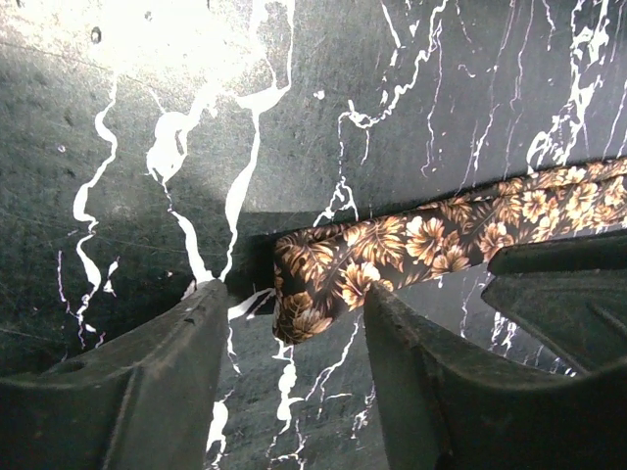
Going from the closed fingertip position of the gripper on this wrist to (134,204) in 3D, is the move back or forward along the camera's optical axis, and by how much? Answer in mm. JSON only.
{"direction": "back", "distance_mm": 25}

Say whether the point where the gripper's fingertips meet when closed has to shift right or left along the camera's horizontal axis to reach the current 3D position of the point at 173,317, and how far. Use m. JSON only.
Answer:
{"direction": "left", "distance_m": 0.027}

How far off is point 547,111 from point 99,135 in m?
0.238

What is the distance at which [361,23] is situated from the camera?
0.153 meters

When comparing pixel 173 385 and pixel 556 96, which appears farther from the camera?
pixel 556 96

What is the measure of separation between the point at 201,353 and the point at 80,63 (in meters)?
0.080

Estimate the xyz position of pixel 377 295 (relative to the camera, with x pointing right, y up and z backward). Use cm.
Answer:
(1.9, -1.8, -12.6)

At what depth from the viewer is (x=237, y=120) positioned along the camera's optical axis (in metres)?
0.136

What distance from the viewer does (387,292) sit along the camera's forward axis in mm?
131

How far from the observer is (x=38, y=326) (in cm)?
11.7

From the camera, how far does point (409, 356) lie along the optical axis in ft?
0.275

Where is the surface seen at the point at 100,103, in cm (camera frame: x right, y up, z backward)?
(-5.7, 3.5, -11.1)

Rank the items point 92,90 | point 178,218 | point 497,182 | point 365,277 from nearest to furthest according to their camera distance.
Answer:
point 92,90, point 178,218, point 365,277, point 497,182

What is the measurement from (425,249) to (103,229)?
132 mm

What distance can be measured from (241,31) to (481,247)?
0.156 m

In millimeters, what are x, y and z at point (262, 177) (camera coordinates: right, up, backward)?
(-18, 20, -147)

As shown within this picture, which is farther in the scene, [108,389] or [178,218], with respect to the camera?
[178,218]

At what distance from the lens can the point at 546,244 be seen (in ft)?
0.607

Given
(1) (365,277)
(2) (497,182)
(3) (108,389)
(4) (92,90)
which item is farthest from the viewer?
(2) (497,182)

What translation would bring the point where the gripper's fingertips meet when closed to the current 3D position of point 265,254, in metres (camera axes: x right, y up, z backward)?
(-0.011, 0.012, -0.008)

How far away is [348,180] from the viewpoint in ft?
0.561

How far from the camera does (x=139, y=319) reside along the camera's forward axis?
13.5cm

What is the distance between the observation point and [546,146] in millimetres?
257

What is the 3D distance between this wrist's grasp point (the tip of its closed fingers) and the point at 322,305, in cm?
1.3

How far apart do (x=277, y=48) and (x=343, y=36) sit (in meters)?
0.028

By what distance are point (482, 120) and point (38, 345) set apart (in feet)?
0.684

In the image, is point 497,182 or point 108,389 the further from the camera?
point 497,182
